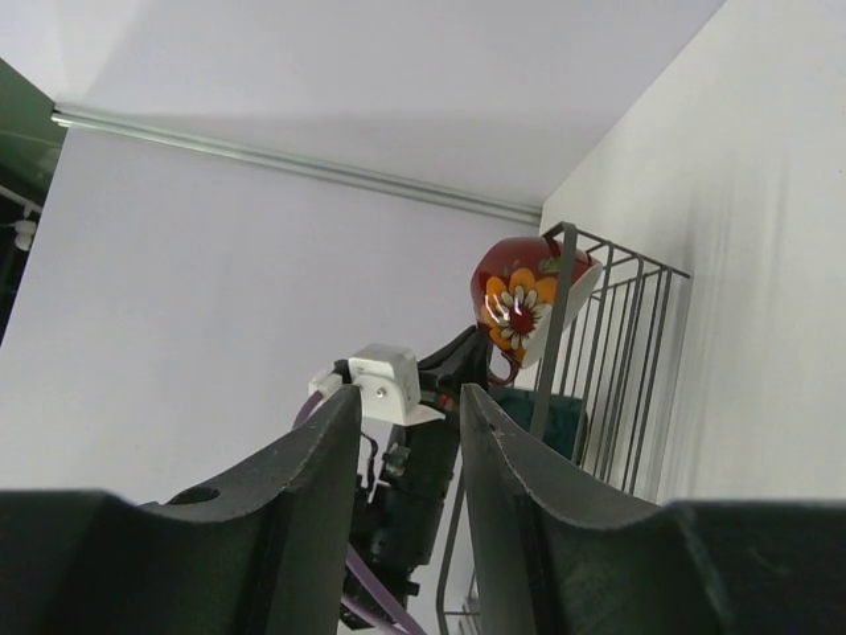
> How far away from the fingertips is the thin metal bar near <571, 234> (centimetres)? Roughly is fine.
28 cm
